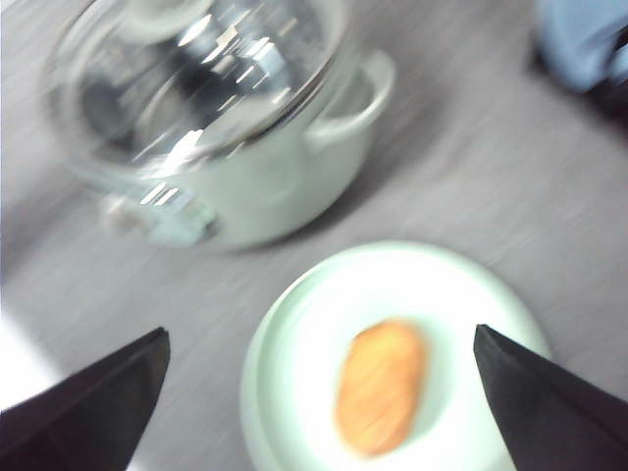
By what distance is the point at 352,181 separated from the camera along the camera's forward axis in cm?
40.9

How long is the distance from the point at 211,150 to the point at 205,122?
0.188 metres

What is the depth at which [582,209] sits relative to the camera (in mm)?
353

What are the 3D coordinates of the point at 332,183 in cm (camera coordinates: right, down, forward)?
(0.7, -4.0, 34.9)

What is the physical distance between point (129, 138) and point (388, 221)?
244mm

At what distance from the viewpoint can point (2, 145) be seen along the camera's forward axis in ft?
1.753

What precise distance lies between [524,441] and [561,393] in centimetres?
1.4

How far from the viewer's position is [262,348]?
328 mm

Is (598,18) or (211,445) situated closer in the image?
(211,445)

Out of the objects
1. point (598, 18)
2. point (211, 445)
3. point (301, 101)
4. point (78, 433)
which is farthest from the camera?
point (598, 18)

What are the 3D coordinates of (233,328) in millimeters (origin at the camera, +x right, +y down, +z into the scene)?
(-74, 78, 368)

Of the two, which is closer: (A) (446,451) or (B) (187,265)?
(A) (446,451)

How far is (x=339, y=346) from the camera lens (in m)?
0.338

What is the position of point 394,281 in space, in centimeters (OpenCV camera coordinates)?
(5.7, 3.7, 34.8)

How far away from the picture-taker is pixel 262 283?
0.381m

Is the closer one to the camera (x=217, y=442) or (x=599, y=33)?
(x=217, y=442)

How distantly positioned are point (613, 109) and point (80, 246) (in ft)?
1.629

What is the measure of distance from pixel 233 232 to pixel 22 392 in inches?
9.30

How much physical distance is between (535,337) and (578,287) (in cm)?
5.0

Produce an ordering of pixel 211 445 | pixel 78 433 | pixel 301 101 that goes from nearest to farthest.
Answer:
pixel 78 433 → pixel 301 101 → pixel 211 445

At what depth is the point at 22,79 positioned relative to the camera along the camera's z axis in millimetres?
587

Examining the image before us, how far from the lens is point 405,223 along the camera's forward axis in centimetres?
37.9

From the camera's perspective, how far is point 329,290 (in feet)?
1.154
